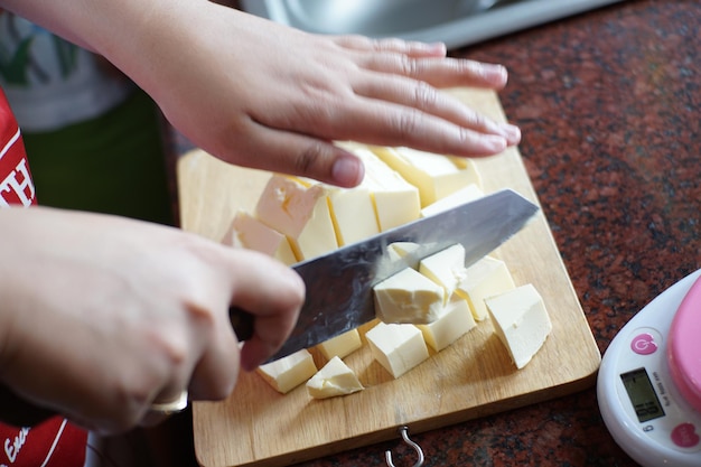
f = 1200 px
Measured from the camera, the kitchen knife seen at (375, 263) is 644 mm away.
Measured from the camera, the scale display screen seen at (642, 394) is 618 mm away.
Measured from the camera, the spot at (615, 176) is 742 mm away.
